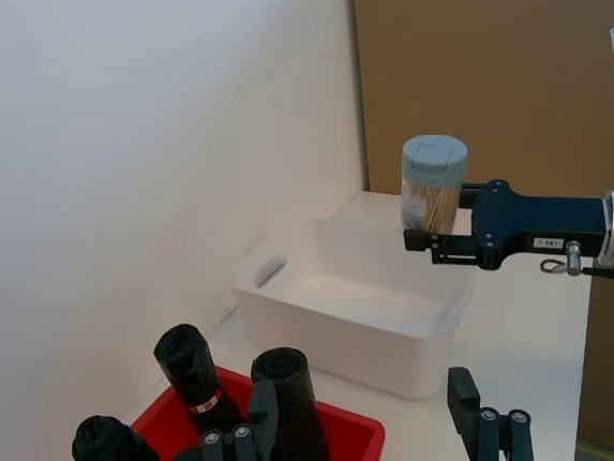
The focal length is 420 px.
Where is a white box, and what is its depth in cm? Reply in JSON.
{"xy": [334, 290], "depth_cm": 68.7}
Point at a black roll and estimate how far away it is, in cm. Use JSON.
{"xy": [182, 351], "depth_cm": 37.7}
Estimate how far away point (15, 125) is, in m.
0.377
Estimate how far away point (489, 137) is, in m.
0.823
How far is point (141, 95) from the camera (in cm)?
48.2
